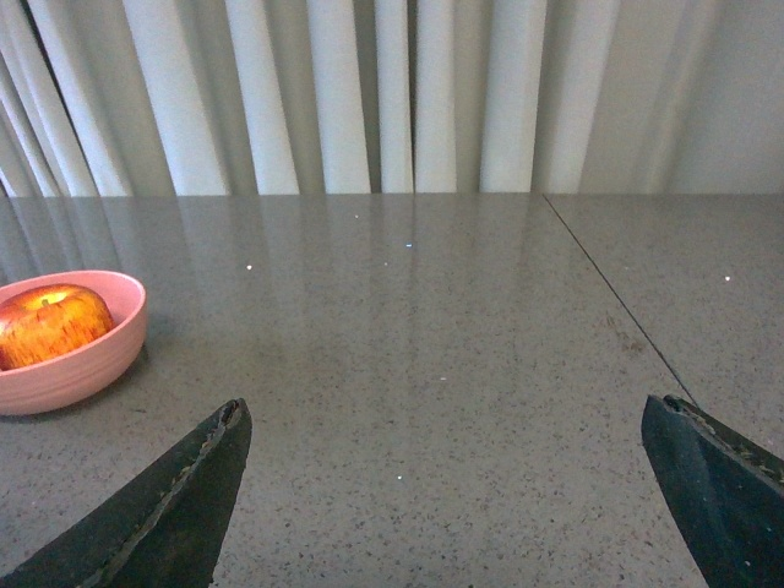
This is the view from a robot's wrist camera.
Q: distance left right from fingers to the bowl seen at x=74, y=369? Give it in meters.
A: 0.197 left
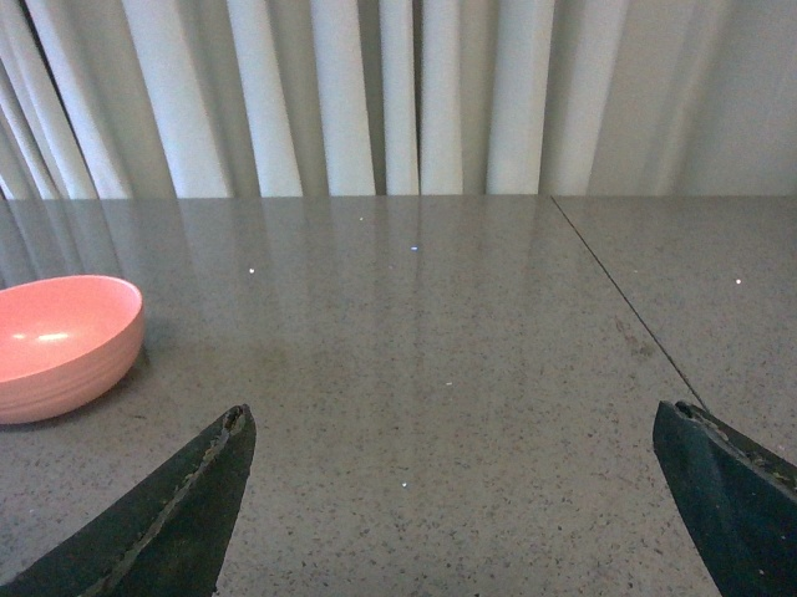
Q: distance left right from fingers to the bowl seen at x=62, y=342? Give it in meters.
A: 0.264 left
